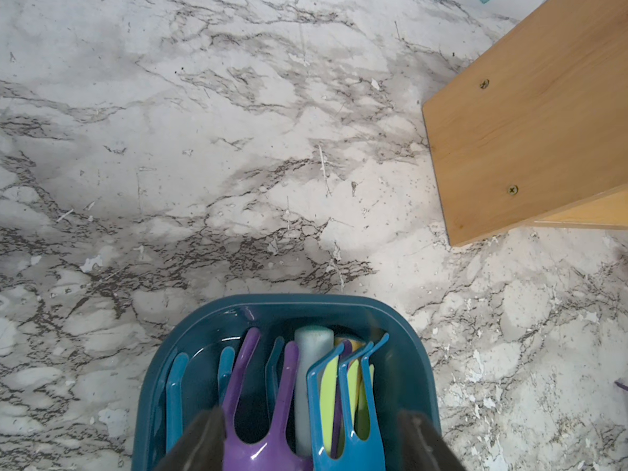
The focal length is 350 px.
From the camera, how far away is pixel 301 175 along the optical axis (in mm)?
303

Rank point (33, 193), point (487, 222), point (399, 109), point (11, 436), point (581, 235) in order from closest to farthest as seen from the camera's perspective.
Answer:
1. point (11, 436)
2. point (33, 193)
3. point (487, 222)
4. point (399, 109)
5. point (581, 235)

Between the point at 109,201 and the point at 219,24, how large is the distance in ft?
0.598

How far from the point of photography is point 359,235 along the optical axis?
308 mm

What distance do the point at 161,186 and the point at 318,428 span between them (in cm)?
18.4

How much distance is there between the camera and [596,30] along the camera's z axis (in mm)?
238

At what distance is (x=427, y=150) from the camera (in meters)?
0.367

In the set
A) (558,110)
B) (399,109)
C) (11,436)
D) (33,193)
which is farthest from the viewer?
(399,109)

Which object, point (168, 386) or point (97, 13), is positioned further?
point (97, 13)

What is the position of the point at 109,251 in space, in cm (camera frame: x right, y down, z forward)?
(-13.5, 1.0, 23.1)

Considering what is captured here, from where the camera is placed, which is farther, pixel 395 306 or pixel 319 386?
pixel 395 306

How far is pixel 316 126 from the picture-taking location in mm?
323

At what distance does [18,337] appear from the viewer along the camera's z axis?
20.2 centimetres

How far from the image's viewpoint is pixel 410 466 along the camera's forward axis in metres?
0.078

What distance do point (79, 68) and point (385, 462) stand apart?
340 mm

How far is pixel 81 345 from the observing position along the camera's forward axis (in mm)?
212

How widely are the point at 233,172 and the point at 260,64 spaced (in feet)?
0.357

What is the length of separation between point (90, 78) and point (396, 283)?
0.932 feet

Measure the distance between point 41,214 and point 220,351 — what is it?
0.462 feet

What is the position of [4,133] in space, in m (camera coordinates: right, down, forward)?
(-0.203, -0.063, 0.227)

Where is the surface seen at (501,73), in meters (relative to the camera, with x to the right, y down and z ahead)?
(0.157, -0.128, 0.297)

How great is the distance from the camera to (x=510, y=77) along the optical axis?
290 millimetres

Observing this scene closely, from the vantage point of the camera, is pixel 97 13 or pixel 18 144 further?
pixel 97 13
